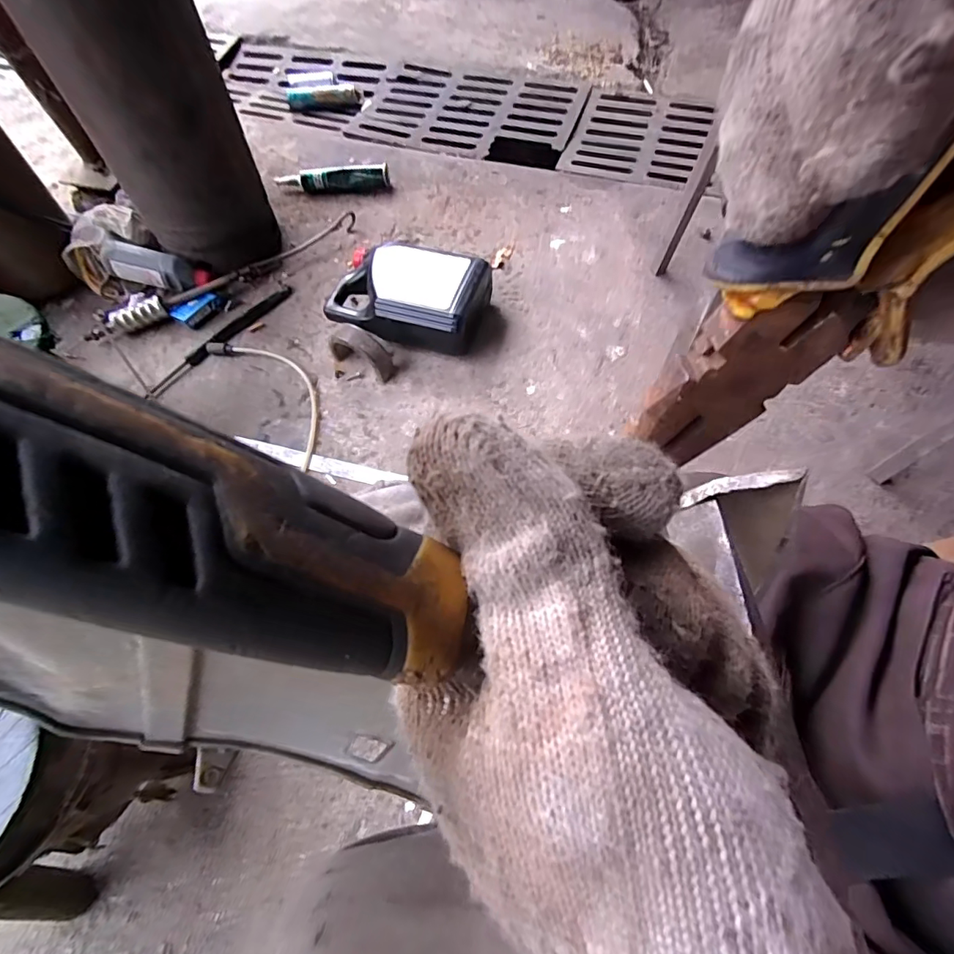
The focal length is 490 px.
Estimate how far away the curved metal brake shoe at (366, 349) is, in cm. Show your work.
Edges: (330, 335), (398, 367)
True size parallel to the image plane ≈ 14.3 cm
Size in the image = √((398 − 330)² + (367 − 335)²) = 75 px
Distance = focal length × true size / size in the image = 490 × 14.3 / 75 = 93.4 cm
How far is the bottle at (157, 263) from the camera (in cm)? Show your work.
Edges: (101, 257), (202, 285)
True size parallel to the image plane ≈ 22.2 cm
Size in the image = √((202 − 101)² + (285 − 257)²) = 105 px
Distance = focal length × true size / size in the image = 490 × 22.2 / 105 = 103.6 cm
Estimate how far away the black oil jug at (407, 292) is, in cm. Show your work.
Edges: (340, 280), (484, 312)
True size parallel to the image plane ≈ 29.5 cm
Size in the image = √((484 − 340)² + (312 − 280)²) = 148 px
Distance = focal length × true size / size in the image = 490 × 29.5 / 148 = 97.7 cm
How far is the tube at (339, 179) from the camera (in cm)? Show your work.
Edges: (275, 183), (390, 177)
True size parallel to the image plane ≈ 28.8 cm
Size in the image = √((390 − 275)² + (183 − 177)²) = 115 px
Distance = focal length × true size / size in the image = 490 × 28.8 / 115 = 122.7 cm
